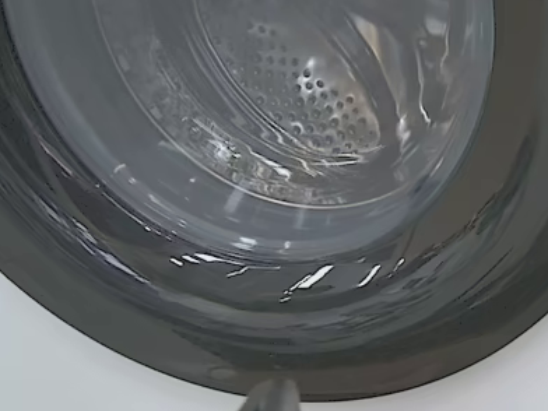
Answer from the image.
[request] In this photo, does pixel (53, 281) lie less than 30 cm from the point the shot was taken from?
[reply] No.
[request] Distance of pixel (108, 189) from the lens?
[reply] Around 55.2 cm.
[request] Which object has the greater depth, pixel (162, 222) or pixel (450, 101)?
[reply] Pixel (162, 222).
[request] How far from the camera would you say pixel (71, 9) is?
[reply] Around 54.1 cm.
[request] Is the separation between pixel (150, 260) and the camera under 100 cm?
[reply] Yes.
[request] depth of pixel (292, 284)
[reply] Around 51.6 cm.
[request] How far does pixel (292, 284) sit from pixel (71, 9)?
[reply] Around 23.9 cm.
